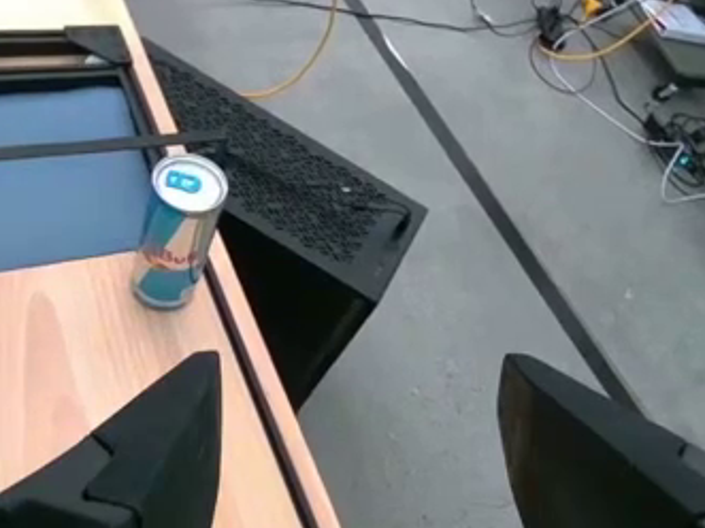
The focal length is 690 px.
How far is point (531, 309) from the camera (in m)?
1.946
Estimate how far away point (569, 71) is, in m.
2.759
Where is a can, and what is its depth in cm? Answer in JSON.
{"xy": [188, 182], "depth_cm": 47.7}
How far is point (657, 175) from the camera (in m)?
2.528
